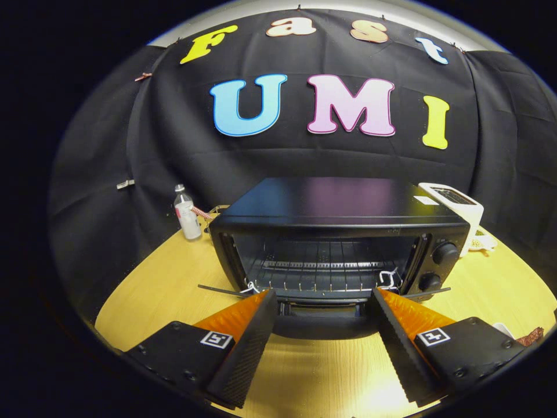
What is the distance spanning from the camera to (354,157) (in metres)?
0.670

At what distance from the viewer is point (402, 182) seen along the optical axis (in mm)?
309

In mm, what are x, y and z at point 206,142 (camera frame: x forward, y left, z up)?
(699, 307, 306)

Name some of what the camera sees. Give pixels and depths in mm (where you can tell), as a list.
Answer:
- black metal toaster oven (339, 244)
- small bottle (187, 220): 514 mm

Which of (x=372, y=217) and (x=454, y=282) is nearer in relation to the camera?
(x=372, y=217)

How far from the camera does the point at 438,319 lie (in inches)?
2.33

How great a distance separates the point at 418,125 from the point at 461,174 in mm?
399

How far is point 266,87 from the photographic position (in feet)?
1.967

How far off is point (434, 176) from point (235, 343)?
0.960 meters

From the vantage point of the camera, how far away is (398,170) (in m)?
0.660

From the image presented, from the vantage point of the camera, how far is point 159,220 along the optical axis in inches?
31.03

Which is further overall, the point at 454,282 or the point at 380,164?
the point at 380,164

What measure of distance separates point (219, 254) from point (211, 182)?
59.4 centimetres

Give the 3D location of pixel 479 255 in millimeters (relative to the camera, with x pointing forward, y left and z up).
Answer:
(269, -518, -141)

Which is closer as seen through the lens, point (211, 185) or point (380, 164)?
point (380, 164)

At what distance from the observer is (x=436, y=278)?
0.574ft

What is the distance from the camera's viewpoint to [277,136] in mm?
678

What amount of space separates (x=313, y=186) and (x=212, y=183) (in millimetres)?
564
